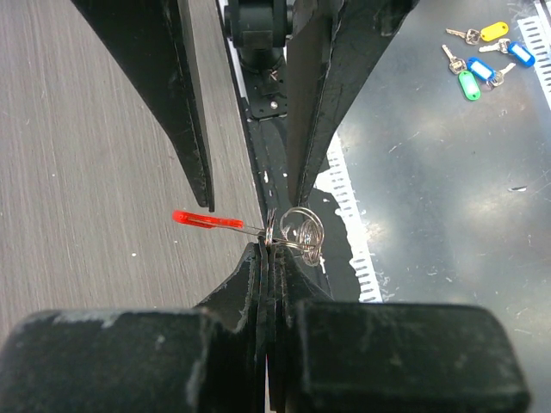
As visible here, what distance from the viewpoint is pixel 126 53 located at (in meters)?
0.078

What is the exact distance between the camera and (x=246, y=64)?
0.504m

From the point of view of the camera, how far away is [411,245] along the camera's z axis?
0.485 meters

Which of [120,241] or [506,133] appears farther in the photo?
[506,133]

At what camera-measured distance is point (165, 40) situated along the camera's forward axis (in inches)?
3.04

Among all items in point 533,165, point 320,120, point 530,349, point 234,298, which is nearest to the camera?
point 234,298

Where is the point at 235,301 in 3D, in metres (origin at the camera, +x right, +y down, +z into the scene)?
(-0.010, 0.022, 0.081)

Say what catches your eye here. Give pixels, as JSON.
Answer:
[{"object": "silvery coiled rings", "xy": [300, 231]}, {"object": "red strip", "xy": [207, 220]}]

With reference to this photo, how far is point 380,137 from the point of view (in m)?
0.511

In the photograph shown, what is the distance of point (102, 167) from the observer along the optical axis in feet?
1.640

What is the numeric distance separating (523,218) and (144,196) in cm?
56.0

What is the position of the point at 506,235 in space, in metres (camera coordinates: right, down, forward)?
(0.337, 0.040, 0.489)

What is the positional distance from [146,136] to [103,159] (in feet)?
0.237

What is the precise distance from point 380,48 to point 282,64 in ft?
1.541

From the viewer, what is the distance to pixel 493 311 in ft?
1.544

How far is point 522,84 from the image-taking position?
0.527m

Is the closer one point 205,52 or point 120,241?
point 120,241

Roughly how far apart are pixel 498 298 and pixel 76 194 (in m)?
0.627
